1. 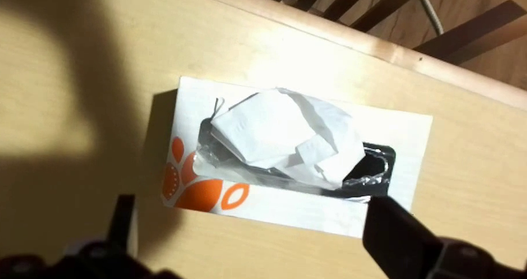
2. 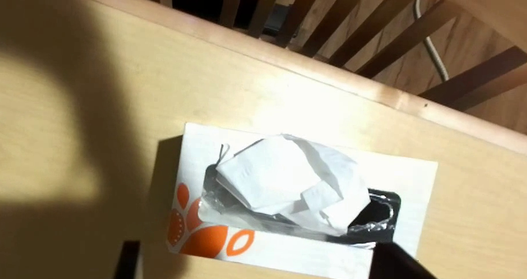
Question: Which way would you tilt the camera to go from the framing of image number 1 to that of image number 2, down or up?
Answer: up

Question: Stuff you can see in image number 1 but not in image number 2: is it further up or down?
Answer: down

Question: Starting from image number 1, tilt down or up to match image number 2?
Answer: up

